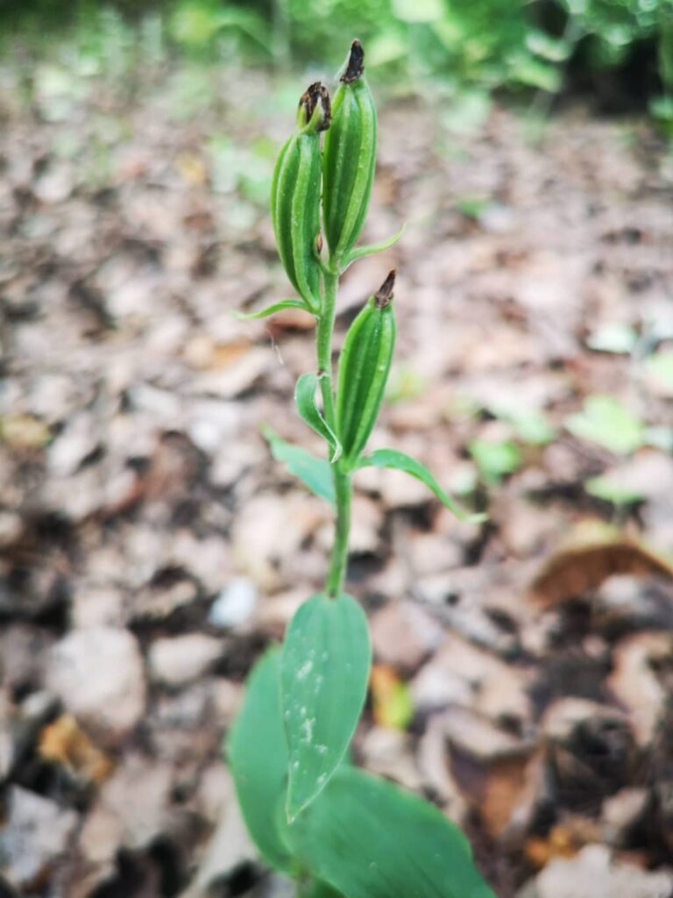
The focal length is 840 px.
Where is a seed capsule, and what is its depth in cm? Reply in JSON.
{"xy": [301, 196], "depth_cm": 10.9}
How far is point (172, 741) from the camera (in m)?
0.17
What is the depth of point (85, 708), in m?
0.17
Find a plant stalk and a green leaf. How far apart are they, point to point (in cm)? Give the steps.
Plant stalk: pixel (330, 419), depth ≈ 12.9 cm
Green leaf: pixel (322, 690), depth ≈ 12.7 cm
Gap across the image ≈ 4.1 cm
Depth gap = 12.9 − 12.7 = 0.2 cm
Straight-line distance = √(gap across the image² + depth gap²) = √(4.1² + 0.2²) = 4.1 cm
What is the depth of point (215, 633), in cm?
18.8
